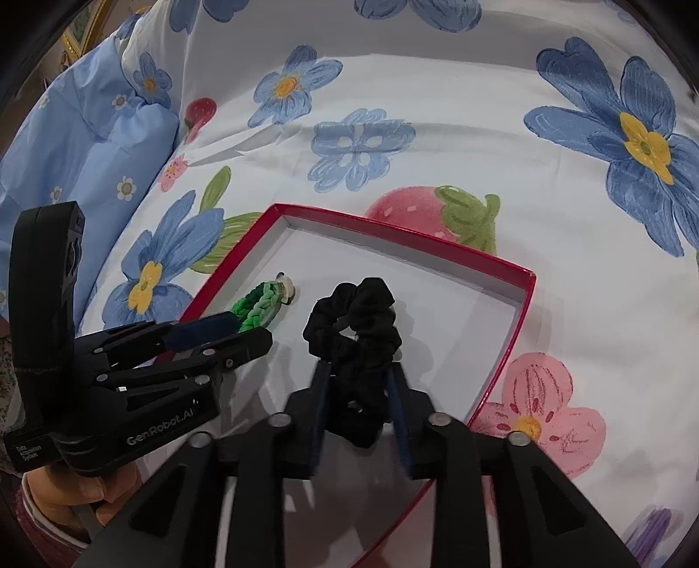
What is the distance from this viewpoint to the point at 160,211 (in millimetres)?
336

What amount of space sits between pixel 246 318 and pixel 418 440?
0.158 meters

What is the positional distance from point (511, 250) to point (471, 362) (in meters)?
0.068

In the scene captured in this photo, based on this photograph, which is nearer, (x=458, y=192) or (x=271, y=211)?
(x=458, y=192)

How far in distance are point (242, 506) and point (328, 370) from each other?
7.3cm

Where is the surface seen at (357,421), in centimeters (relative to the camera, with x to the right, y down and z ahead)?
(0.1, 5.6, 11.5)

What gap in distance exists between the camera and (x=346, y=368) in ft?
0.411

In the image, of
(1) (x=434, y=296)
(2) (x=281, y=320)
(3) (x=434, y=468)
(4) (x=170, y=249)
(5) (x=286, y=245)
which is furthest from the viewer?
(4) (x=170, y=249)

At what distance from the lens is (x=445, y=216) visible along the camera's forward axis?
0.522 ft

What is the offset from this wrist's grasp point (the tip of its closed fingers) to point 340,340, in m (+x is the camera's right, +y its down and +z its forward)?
(-0.009, -0.016, 0.006)

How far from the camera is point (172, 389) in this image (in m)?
0.087

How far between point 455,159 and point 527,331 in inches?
5.34

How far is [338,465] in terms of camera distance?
12.2cm

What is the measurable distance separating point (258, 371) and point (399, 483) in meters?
0.115

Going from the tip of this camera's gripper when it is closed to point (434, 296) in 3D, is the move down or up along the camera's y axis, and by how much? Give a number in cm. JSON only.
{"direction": "up", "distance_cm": 3.8}

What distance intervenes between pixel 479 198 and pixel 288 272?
0.148 metres

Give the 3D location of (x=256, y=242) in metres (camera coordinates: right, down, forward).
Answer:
(-0.087, -0.051, 0.223)

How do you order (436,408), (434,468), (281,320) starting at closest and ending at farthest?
1. (434,468)
2. (436,408)
3. (281,320)

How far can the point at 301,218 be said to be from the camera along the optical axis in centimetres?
21.4

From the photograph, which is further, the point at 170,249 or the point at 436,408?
the point at 170,249

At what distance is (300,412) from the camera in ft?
0.276

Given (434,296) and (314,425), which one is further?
(434,296)

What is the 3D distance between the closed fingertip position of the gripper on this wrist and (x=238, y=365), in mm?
65

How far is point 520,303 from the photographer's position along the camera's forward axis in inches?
4.87

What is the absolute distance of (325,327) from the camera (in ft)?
0.471

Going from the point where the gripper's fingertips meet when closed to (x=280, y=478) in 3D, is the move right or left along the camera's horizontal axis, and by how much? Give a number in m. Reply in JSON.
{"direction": "left", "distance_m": 0.021}

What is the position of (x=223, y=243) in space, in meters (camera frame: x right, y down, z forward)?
(-0.132, -0.056, 0.243)
